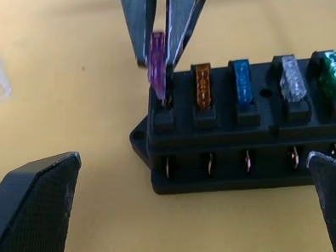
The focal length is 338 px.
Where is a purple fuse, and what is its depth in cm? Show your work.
Position in the image: (158, 74)
Edge pixels: (156, 32), (156, 96)
Size in pixels = 96 - 32 = 64 px
Real size: about 2.1 cm
Depth = focal length * real size / size in pixels = 338 * 2.1 / 64 = 11.1 cm
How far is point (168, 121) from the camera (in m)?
0.118
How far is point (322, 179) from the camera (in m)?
0.095
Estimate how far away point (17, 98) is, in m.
0.186
